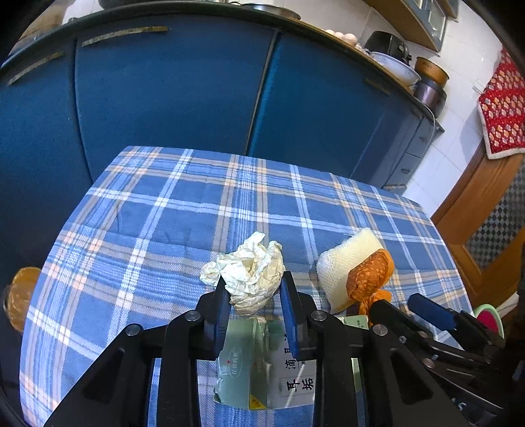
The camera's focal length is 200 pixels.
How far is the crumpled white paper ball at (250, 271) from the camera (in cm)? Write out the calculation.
Real span ≈ 3.2 cm
Endpoints: (230, 253), (274, 293)
Apparent span = √((274 - 230)² + (293 - 253)²) = 59 px
Distance from the camera = focal length × real span / apparent span = 200 × 3.2 / 59 = 10.8 cm
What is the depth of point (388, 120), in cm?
56.6
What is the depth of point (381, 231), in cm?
23.2
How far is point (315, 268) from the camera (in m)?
0.17
